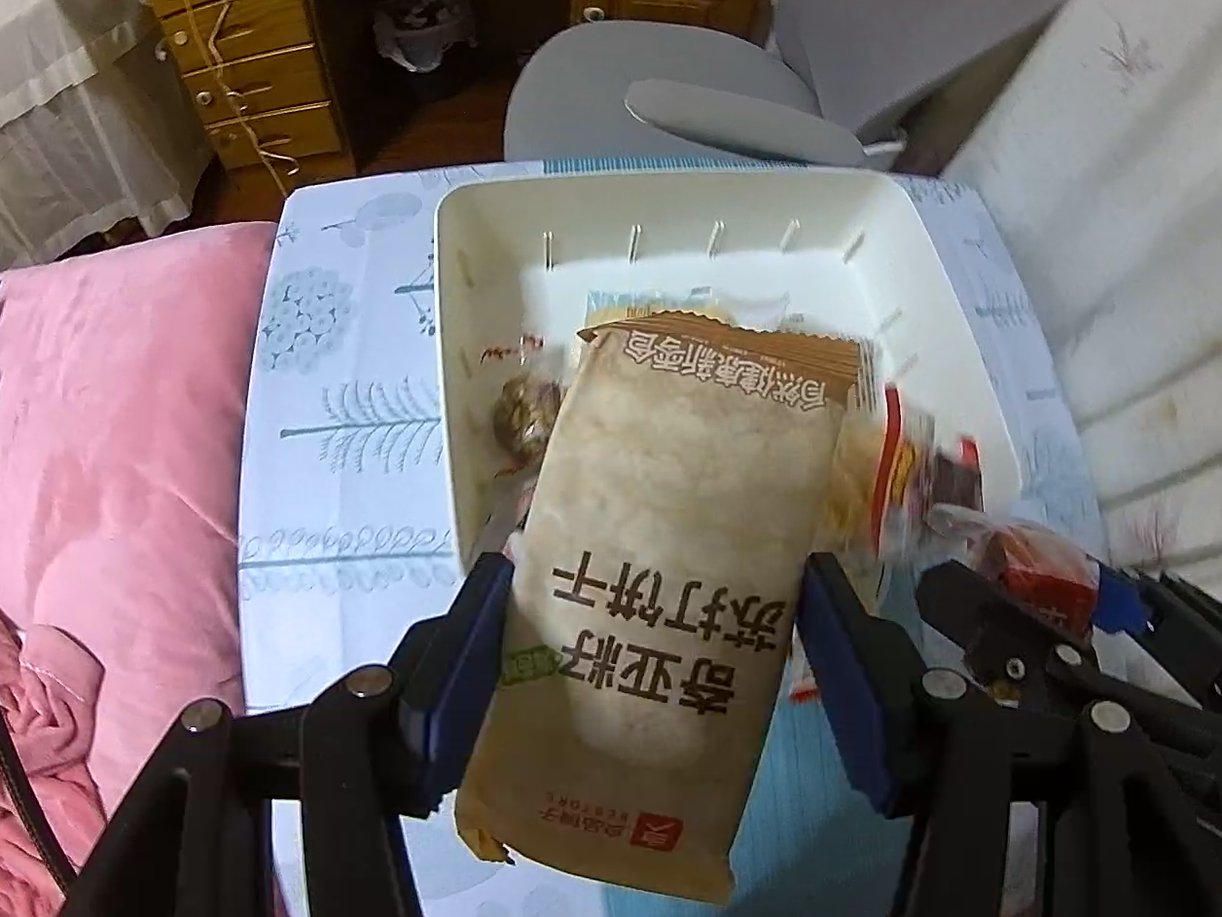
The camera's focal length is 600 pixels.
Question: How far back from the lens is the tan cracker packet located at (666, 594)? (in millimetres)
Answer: 111 millimetres

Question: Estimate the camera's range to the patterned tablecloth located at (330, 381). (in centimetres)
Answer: 36.1 centimetres

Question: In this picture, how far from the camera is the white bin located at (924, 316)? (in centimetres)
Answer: 38.3 centimetres

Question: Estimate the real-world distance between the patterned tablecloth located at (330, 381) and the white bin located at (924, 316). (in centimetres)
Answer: 40.8 centimetres

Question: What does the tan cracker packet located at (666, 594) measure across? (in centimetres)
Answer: 5.6 centimetres

